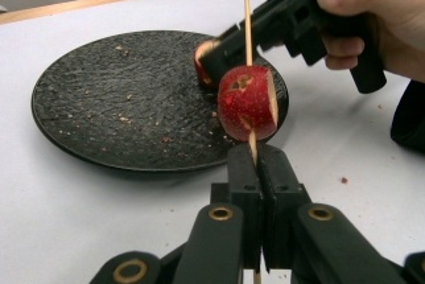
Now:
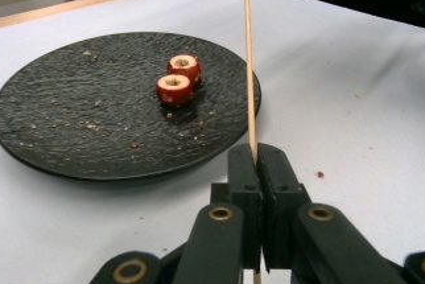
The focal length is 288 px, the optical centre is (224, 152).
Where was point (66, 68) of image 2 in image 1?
[99, 61]
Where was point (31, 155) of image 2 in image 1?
[69, 142]
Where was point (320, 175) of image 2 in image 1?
[343, 180]
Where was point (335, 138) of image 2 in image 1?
[358, 146]
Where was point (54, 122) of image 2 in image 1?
[89, 112]
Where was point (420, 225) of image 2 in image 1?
out of view
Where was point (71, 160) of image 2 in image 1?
[107, 150]
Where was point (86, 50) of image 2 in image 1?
[118, 45]
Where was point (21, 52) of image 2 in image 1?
[54, 43]
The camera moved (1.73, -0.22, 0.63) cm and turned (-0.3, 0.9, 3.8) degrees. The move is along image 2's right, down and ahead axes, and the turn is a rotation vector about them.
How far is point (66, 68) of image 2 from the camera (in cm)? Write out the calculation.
Same point in image 1: (99, 61)
Lens distortion: small
With the camera's turn undone = (99, 61) rotated by (0.3, -0.9, -3.8) degrees = (88, 67)
Parallax in x = 88 − 66 = 22 px
Pixels from centre = 88 − 224 = -136 px
Depth = (focal length × move right − pixels from centre × move ahead) / parallax = (288 × 1.73 − (-136) × 0.63) / 22 = (498.24 − (-85.68)) / 22 = 583.92 / 22 = 26.5 cm
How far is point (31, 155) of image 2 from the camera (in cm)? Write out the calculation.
Same point in image 1: (69, 142)
Lens distortion: small
With the camera's turn undone = (69, 142) rotated by (0.3, -0.9, -3.8) degrees = (63, 151)
Parallax in x = 63 − 31 = 32 px
Pixels from centre = 63 − 224 = -161 px
Depth = (focal length × move right − pixels from centre × move ahead) / parallax = (288 × 1.73 − (-161) × 0.63) / 32 = (498.24 − (-101.43)) / 32 = 599.67 / 32 = 18.7 cm
